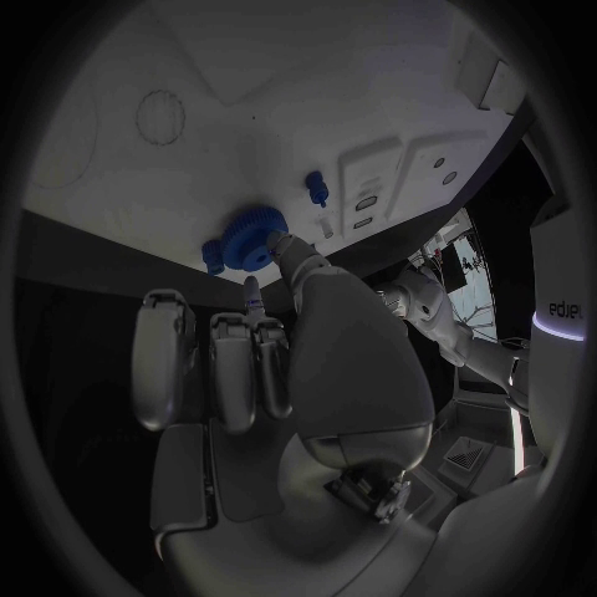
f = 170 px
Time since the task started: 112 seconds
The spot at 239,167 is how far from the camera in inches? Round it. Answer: 3
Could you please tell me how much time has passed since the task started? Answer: 112 seconds.
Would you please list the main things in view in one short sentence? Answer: In view are a robotic hand, some blue plastic parts, a pale tabletop with light-coloured fixtures on it, and another robot arm in the background.
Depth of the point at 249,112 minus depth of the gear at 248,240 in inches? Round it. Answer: -3
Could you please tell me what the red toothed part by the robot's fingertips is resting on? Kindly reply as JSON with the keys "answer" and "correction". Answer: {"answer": "a pale, flat surface", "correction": "The toothed part is blue, not red."}
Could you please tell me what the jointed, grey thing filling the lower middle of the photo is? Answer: A robotic hand.
